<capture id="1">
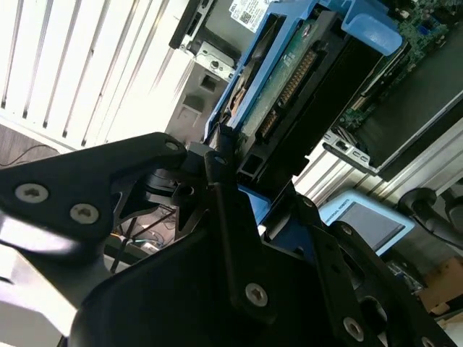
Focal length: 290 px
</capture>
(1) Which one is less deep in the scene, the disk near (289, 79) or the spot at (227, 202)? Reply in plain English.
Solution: In the comparison between the disk near (289, 79) and the spot at (227, 202), the closer to the camera is the spot at (227, 202).
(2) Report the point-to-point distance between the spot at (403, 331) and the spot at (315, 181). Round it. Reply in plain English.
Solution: The direct distance between the spot at (403, 331) and the spot at (315, 181) works out to 58cm.
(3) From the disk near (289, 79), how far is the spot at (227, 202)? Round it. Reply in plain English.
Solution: The spot at (227, 202) lies at a distance from the disk near (289, 79) of about 6cm.
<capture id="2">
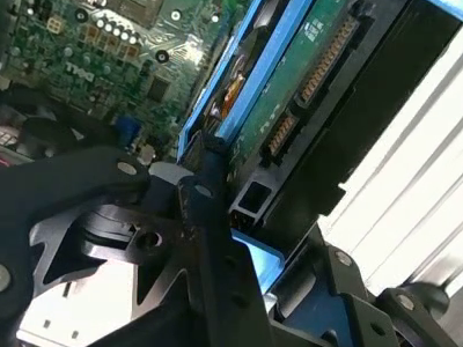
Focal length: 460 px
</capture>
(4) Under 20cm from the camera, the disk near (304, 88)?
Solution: yes
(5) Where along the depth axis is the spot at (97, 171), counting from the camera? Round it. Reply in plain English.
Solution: Along the camera's viewing axis, the spot at (97, 171) is 10cm out.
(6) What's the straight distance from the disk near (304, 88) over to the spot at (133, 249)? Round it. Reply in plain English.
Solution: The 3D distance between the disk near (304, 88) and the spot at (133, 249) comes to 6cm.
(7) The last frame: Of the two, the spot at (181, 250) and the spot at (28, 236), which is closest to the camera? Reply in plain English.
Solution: When the spot at (181, 250) and the spot at (28, 236) are compared by distance to the camera, the closer is the spot at (28, 236).
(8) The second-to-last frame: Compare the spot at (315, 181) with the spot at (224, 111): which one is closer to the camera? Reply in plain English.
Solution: The nearer to the camera, of the spot at (315, 181) and the spot at (224, 111), is the spot at (224, 111).
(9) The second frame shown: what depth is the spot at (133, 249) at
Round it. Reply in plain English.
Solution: The z-distance from the camera to the spot at (133, 249) is 11cm.
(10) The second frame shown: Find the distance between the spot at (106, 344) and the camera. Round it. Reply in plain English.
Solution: The spot at (106, 344) sits 7cm from the camera.
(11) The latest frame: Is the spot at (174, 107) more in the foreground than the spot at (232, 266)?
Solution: no
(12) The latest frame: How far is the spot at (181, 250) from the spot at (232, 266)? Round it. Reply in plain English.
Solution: Straight-line distance, the spot at (181, 250) to the spot at (232, 266): 2cm.
